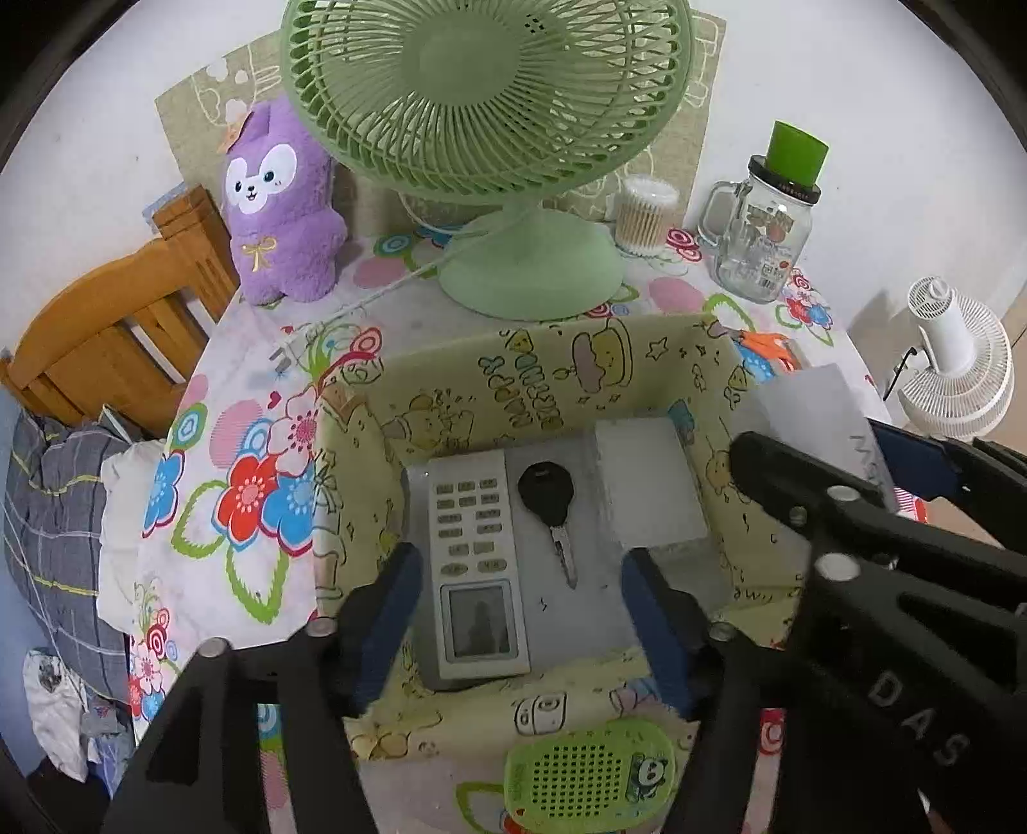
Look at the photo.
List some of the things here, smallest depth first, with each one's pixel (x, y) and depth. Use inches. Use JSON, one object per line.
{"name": "white remote control", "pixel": [480, 631], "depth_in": 6.9}
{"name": "black key", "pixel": [545, 489], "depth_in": 9.0}
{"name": "glass mason jar", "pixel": [769, 226], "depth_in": 10.0}
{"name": "purple plush toy", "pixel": [287, 236], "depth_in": 10.8}
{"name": "cotton swab container", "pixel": [647, 206], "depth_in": 12.1}

